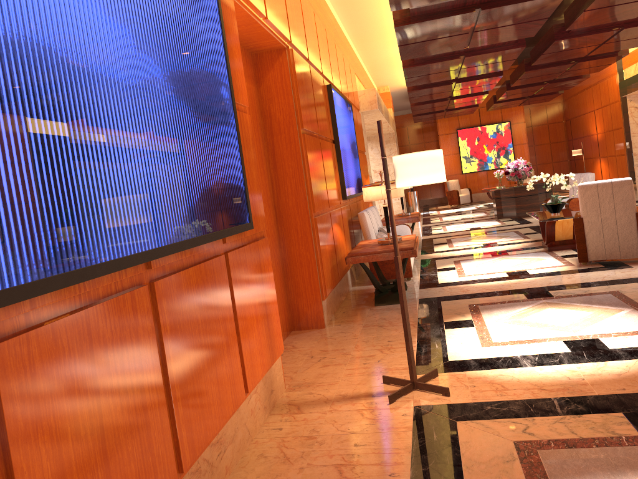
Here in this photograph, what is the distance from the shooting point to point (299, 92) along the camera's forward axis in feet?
17.0

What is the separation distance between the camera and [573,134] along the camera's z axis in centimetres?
2157

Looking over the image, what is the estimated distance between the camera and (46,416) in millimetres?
1453

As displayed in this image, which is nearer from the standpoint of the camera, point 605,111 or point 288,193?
point 288,193

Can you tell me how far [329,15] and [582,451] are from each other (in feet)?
23.4

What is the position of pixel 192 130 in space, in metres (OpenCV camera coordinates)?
(-0.57, -0.39, 2.50)

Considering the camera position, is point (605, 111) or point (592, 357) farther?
point (605, 111)

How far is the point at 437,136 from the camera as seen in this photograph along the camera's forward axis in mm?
23552

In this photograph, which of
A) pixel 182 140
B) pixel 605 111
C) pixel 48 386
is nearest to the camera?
pixel 48 386

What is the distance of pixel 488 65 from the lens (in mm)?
11044

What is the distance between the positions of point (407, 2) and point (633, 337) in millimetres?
4313

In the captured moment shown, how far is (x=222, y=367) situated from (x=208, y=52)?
5.15 ft

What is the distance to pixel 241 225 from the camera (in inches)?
116

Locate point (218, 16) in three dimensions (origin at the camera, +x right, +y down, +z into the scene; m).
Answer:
(-0.56, -1.11, 3.05)

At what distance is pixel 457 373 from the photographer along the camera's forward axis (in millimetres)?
3562

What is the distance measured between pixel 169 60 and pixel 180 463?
5.36 ft

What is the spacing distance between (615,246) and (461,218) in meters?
8.72

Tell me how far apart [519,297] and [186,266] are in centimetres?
390

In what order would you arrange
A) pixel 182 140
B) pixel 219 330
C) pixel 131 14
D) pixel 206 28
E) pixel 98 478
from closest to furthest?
pixel 98 478, pixel 131 14, pixel 182 140, pixel 219 330, pixel 206 28

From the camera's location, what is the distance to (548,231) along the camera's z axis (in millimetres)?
7702

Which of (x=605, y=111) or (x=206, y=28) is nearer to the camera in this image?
(x=206, y=28)

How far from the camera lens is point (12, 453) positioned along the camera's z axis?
1.33 m

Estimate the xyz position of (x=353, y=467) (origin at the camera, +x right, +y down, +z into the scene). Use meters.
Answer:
(0.16, 1.16, 2.57)
